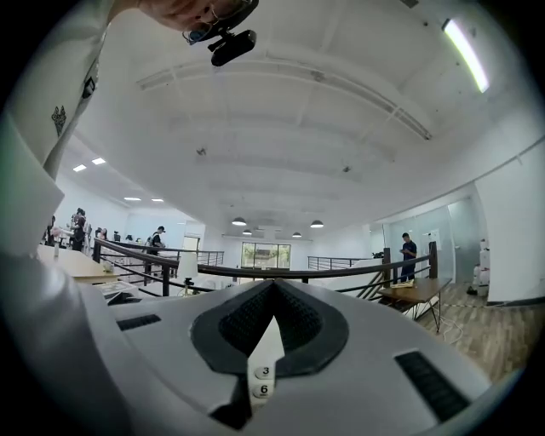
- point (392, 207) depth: 9.3 feet.
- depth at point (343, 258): 16.1 feet.
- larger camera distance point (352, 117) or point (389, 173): Point (389, 173).
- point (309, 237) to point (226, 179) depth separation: 12.0 feet.
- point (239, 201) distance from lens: 19.0 feet.
